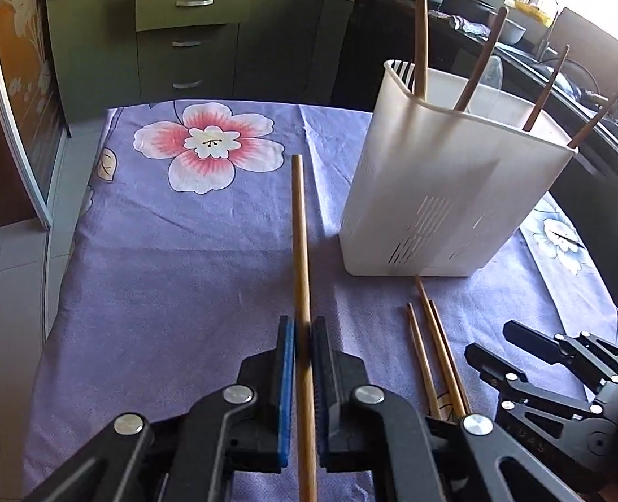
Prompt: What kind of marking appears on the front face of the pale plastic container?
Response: The front face is marked with groups of narrow, slanted slots.

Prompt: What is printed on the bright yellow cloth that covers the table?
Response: The cloth covering the table is purple rather than yellow, and it is printed with large flowers.

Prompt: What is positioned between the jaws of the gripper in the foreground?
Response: A long, thin wooden stick

Prompt: Which one is less deep in the scene, the white slotted utensil holder located at (445, 188) or the purple floral tablecloth located at (190, 267)?
Response: The white slotted utensil holder.

Prompt: What's nearer the camera in this picture, the point at (37, 345) or the point at (181, 439)?
Response: The point at (181, 439).

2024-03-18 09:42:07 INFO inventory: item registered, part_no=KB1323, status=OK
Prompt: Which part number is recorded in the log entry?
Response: KB1323

